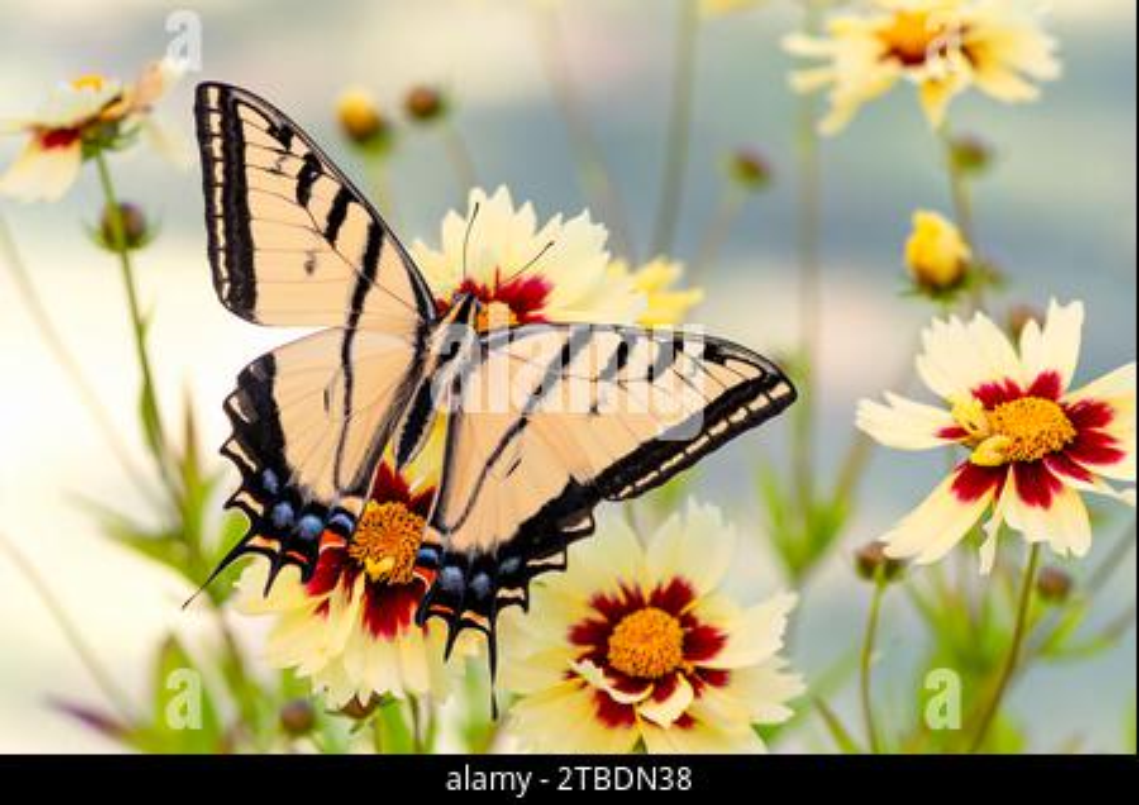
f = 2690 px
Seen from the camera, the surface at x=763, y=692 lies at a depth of 0.333 m.
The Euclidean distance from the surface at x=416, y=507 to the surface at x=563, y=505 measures 0.019 m.
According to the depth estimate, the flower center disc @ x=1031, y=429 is 0.349 m from the camera.
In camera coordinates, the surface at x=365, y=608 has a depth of 0.334 m.
